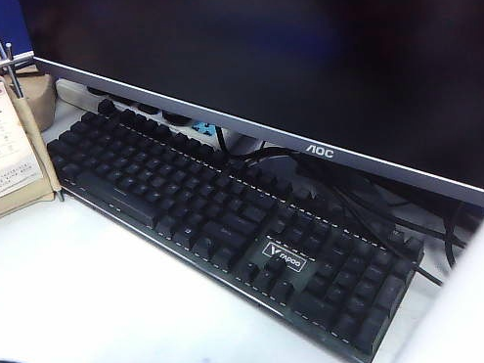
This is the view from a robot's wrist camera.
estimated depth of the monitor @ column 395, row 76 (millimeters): 333
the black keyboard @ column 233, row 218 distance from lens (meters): 0.46
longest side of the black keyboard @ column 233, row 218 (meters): 0.43
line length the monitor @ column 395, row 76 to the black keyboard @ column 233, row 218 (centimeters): 21
